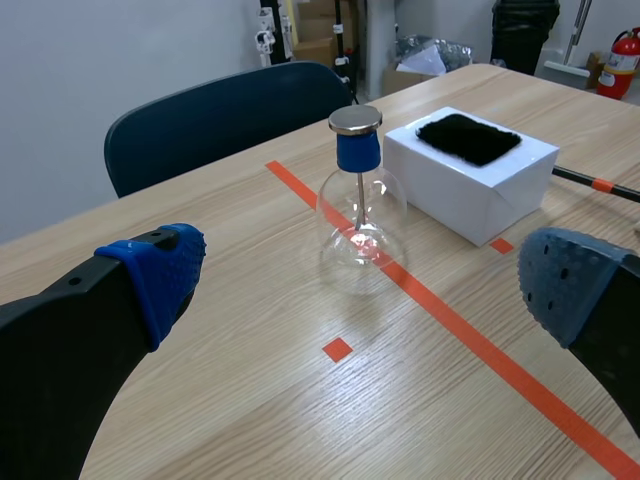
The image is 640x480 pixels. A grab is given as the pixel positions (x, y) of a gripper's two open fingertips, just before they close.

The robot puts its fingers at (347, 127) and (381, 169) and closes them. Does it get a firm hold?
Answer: Yes

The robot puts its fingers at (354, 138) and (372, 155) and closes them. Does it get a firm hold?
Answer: No

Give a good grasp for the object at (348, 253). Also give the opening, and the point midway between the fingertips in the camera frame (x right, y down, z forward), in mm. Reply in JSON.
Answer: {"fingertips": [[318, 162], [397, 139]], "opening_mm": 78, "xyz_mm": [32, -86, 351]}

